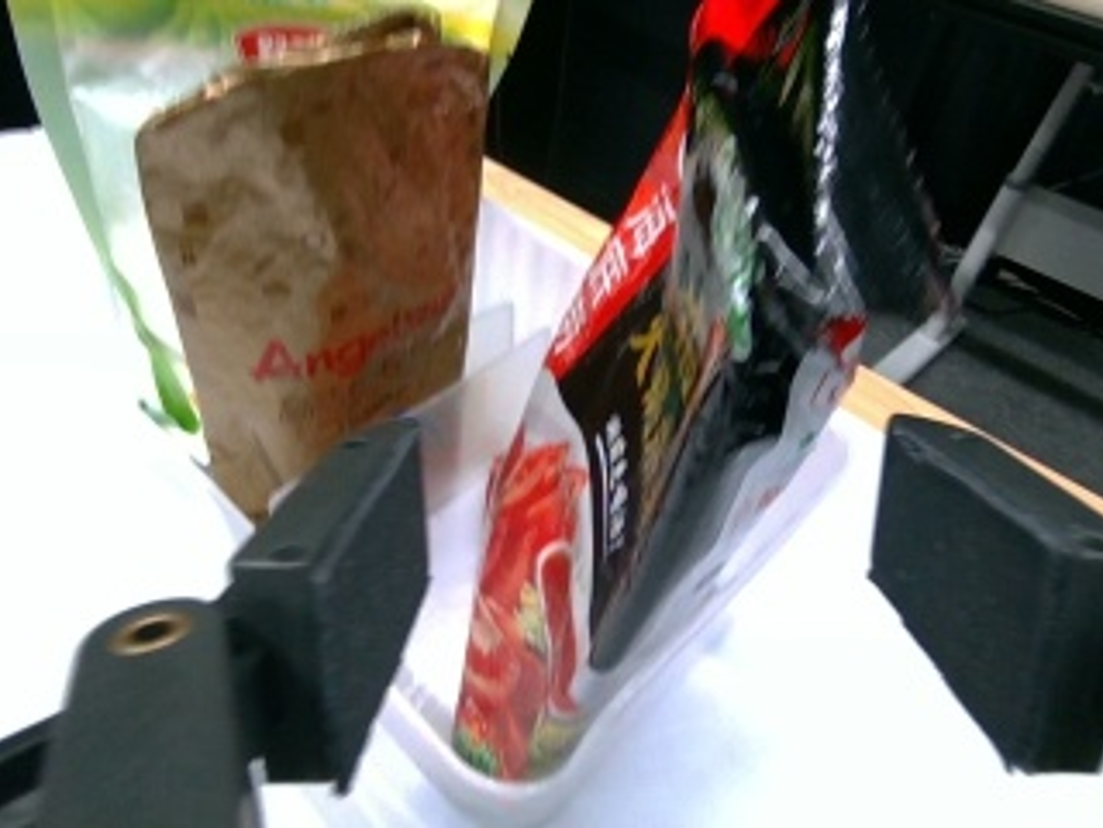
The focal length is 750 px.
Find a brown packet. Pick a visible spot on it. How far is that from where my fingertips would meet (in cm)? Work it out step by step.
Where the fingertips would meet: pixel (647, 457), depth ≈ 11.2 cm
Brown packet: pixel (311, 163), depth ≈ 16.7 cm
Ahead = object depth - fingertip depth = 16.7 - 11.2 = 5.5 cm
Right of the fingertips ≈ -7.0 cm
Down from the fingertips ≈ -6.2 cm
Distance = sqrt(ahead^2 + right^2 + down^2) = sqrt(5.5^2 + (-7.0)^2 + (-6.2)^2) = 10.8 cm
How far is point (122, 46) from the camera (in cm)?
22.0
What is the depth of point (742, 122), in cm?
9.9
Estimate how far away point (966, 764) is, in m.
0.251
